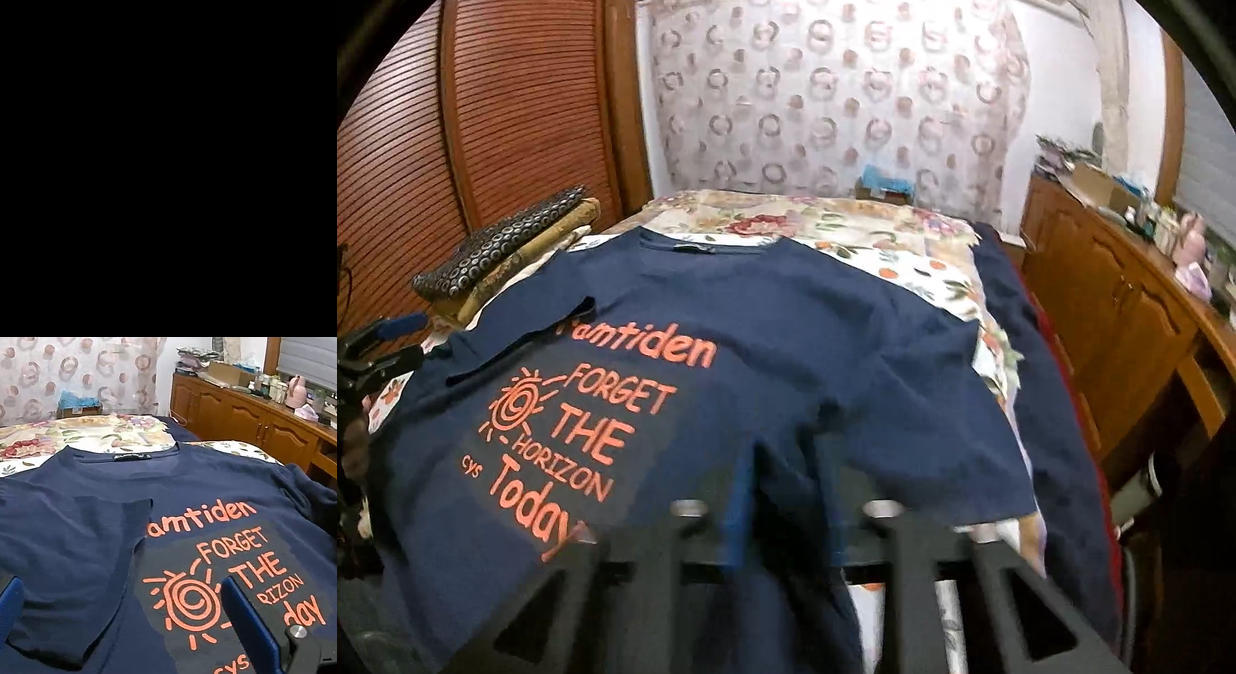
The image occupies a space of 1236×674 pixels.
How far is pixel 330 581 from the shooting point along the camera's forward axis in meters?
0.237

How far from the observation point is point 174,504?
0.299 m

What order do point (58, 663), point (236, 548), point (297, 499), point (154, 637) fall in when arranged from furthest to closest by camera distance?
point (297, 499) > point (236, 548) > point (154, 637) > point (58, 663)

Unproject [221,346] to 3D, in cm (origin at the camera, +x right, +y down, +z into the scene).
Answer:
(53.7, -142.6, 197.2)

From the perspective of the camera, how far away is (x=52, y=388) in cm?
170.9

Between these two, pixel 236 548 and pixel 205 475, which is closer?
pixel 236 548

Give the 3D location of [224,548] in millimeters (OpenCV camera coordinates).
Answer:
(59, 43, 257)

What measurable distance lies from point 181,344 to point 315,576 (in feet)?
7.640

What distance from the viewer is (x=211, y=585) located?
8.55 inches

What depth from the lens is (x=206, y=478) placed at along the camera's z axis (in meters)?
0.363

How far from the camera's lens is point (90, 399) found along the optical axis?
1.843 m

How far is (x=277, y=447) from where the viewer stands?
141.4cm

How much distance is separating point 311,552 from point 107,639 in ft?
0.794

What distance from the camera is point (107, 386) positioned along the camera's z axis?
75.17 inches

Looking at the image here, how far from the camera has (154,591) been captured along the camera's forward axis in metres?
0.202

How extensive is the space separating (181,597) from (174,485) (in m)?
0.167

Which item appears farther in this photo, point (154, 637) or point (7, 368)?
point (7, 368)

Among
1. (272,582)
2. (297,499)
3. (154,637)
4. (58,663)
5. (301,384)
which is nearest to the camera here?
(58,663)

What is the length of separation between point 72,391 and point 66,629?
2.050 m

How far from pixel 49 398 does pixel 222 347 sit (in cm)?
156.2

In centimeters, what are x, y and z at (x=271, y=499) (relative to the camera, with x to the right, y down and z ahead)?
(14.4, -0.8, 33.7)

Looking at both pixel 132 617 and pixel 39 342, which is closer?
pixel 132 617

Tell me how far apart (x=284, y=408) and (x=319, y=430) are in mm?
387
